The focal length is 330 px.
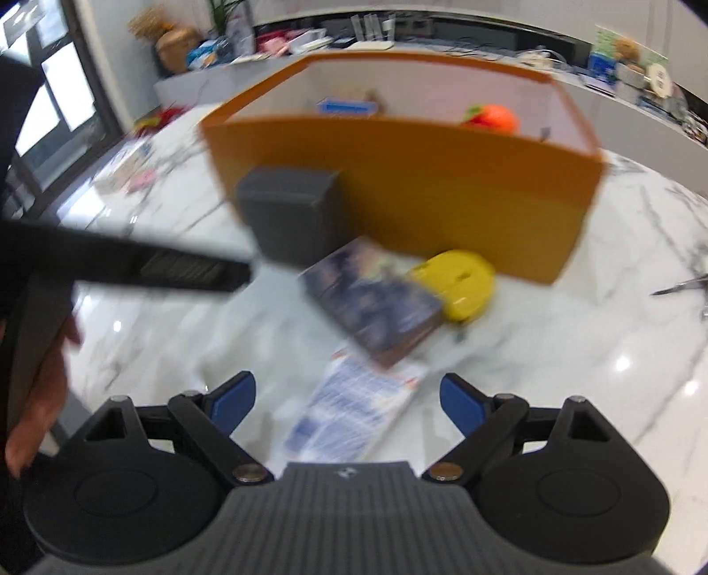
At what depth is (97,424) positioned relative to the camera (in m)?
0.065

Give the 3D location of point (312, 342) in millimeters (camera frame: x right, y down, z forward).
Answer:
(-26, 29, 231)

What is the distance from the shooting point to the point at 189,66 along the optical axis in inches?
63.06

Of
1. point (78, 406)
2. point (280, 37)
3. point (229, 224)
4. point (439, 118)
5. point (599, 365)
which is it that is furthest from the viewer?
point (280, 37)

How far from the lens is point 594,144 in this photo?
15.6 cm

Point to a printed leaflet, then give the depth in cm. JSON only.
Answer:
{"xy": [354, 406], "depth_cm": 19.1}

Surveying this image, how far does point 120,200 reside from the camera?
407 mm

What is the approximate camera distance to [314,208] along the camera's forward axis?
21.8 centimetres

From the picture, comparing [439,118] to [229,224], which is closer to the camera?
[229,224]

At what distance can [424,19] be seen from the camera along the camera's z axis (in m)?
1.127

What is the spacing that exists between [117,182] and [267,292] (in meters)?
0.409

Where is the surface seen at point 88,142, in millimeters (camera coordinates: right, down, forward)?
(-2095, -1263, 1802)

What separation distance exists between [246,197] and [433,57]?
0.271 meters

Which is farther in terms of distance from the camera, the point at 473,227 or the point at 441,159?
the point at 473,227

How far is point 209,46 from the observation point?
57.74 inches

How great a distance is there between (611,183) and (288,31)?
75.18 inches

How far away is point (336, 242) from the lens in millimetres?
247

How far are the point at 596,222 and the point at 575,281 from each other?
0.104 meters
